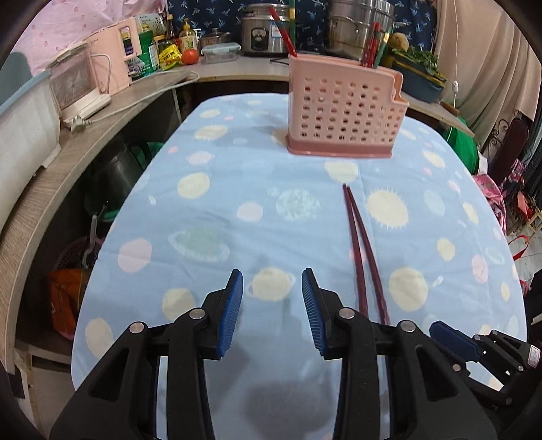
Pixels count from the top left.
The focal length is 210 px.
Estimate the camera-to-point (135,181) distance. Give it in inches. 19.7 in
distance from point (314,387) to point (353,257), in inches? 5.2 in
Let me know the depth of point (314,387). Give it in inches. 5.0 in
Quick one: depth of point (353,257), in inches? 8.0 in
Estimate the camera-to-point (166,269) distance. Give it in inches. 7.5 in
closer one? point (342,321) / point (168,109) point (342,321)
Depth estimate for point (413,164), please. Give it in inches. 12.0 in
